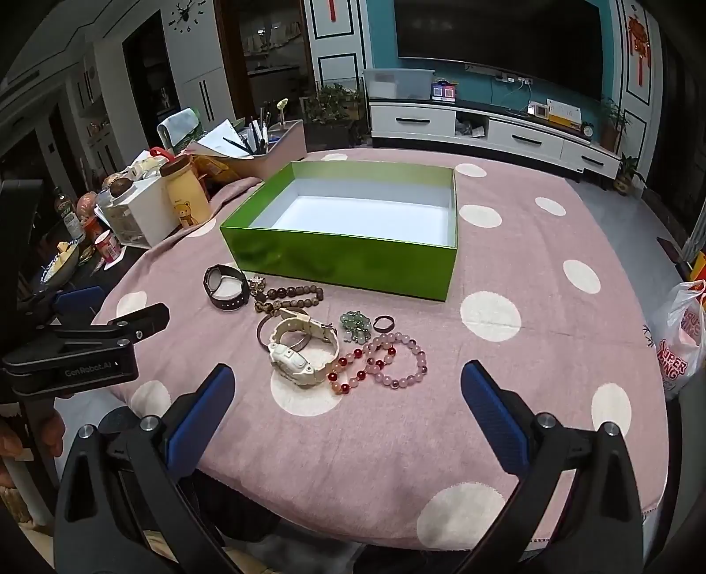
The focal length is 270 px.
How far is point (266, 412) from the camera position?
0.720 feet

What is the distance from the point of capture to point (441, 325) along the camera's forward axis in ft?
0.87

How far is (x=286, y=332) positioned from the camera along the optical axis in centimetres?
28.1

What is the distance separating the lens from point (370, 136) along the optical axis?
1833 millimetres

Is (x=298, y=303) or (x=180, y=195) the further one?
(x=180, y=195)

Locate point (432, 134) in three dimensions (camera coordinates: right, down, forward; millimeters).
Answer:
(582, -1066, 1625)

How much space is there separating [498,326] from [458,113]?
1.87 m

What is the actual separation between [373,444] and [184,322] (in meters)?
0.27

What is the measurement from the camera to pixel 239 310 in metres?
0.31

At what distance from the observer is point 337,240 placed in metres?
0.27

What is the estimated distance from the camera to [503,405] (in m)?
0.08

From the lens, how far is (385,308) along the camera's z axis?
11.37 inches

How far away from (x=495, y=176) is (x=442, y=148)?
1.47 metres

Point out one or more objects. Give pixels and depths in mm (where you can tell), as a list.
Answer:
- empty green box (340,265): 292 mm
- green charm (355,327): 266 mm
- black watch (226,285): 341 mm
- plastic bag (682,336)
- dark ring (383,323)
- cream watch (302,347)

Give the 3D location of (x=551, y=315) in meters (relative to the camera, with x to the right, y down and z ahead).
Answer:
(0.237, 0.033, 0.253)

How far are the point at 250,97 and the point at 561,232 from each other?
2996 millimetres

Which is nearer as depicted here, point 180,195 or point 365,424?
point 365,424

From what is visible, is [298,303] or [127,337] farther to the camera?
[298,303]
